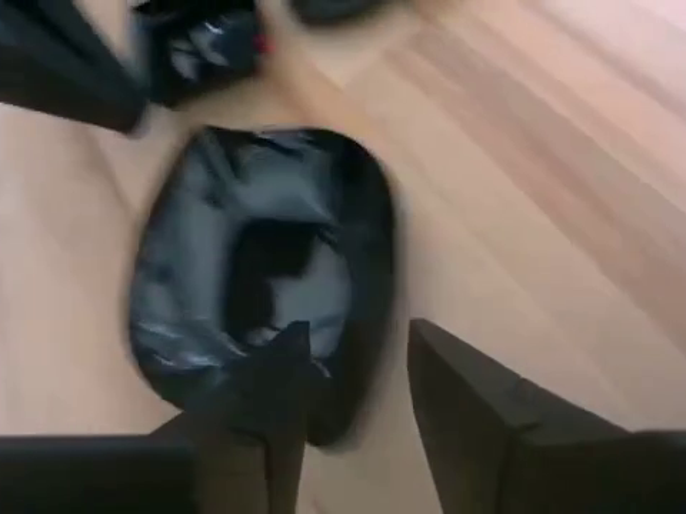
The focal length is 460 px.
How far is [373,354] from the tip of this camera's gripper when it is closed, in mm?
23

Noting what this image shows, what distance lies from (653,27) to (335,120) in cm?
10.7

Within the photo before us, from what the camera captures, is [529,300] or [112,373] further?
[112,373]

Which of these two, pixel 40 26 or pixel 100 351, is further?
pixel 100 351

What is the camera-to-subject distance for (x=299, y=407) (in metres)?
0.083

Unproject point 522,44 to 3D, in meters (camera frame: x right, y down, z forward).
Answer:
(0.062, -0.073, 0.163)

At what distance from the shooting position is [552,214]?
0.141m

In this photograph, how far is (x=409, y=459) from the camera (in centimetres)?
12.6

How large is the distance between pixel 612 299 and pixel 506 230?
3.3cm

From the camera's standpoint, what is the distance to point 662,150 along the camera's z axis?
0.458ft

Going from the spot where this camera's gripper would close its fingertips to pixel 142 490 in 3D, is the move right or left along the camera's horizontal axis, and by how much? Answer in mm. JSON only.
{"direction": "left", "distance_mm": 20}

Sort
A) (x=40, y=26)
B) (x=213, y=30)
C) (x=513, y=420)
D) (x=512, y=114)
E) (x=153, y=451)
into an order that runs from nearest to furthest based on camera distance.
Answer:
(x=153, y=451)
(x=513, y=420)
(x=40, y=26)
(x=512, y=114)
(x=213, y=30)

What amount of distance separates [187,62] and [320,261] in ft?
0.342

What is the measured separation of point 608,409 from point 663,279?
0.038m

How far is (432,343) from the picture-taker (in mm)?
91

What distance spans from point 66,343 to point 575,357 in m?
0.168

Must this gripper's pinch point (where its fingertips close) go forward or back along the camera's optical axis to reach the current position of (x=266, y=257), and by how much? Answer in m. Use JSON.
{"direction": "forward", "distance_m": 0.029}

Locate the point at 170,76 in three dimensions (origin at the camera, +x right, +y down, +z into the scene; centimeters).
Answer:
(-6.8, -7.1, 17.9)

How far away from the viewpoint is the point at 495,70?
0.162 m

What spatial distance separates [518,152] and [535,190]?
15mm

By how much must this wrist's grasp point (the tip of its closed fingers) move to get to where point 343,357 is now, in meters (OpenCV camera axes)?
(-0.004, 0.008, 0.016)

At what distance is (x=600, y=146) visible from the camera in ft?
0.474

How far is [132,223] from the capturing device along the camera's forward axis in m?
0.176

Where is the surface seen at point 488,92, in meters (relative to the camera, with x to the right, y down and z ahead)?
(0.049, -0.056, 0.160)

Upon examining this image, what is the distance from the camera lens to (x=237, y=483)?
0.142ft

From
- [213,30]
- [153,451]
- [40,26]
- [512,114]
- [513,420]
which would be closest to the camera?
[153,451]

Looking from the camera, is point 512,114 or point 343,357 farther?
point 512,114
